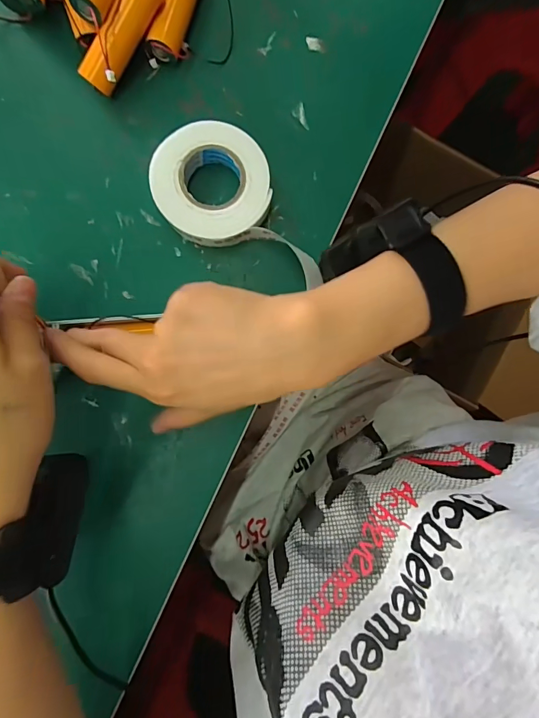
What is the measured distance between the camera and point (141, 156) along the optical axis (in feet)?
0.903

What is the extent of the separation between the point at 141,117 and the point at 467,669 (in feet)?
1.175

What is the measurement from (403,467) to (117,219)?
0.248 metres

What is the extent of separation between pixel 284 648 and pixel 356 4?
0.418 meters

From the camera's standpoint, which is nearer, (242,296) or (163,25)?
(242,296)

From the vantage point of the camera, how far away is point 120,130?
0.907ft

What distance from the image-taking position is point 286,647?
0.669 ft

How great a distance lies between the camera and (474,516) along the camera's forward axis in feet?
0.551

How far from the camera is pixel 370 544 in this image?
0.212m

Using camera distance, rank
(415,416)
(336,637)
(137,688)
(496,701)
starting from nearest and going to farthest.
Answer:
1. (496,701)
2. (336,637)
3. (415,416)
4. (137,688)

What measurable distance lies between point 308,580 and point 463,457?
4.33 inches

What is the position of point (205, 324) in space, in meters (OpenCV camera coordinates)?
(-0.031, -0.017, 0.197)

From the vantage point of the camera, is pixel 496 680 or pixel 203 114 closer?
pixel 496 680

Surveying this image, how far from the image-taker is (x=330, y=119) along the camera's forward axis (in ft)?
0.928

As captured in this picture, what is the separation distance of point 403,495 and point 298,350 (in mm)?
92

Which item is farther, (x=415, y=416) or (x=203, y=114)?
(x=415, y=416)

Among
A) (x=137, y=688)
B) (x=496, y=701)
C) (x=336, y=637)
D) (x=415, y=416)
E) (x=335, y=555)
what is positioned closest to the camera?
(x=496, y=701)

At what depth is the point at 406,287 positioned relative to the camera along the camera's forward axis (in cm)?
19.4

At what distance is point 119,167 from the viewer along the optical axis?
27.6cm

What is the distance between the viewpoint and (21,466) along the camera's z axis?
0.190 m

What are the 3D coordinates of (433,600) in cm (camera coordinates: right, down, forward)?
(7.4, 10.9, 17.8)

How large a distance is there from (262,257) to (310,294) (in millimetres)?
98

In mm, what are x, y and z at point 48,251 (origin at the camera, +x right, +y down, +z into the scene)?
(-152, -74, 276)
